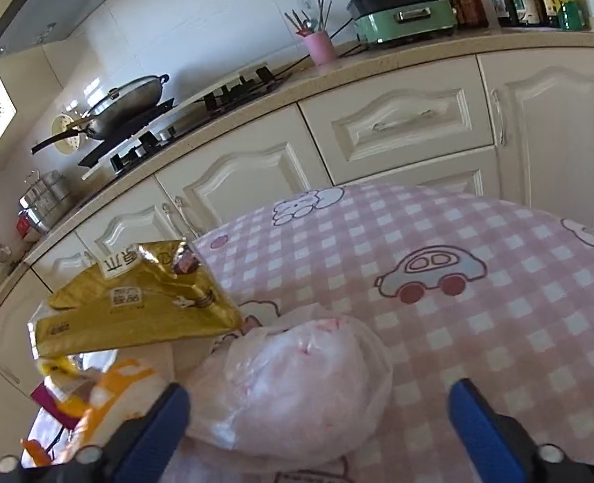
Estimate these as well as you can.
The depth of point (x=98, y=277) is 185 millimetres.
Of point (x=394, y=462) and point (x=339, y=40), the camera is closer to point (x=394, y=462).
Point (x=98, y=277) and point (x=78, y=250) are 1013 millimetres apart.
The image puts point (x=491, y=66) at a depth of 556 millimetres.
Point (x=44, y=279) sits 1084 millimetres from the camera.
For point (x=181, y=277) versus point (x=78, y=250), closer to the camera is point (x=181, y=277).
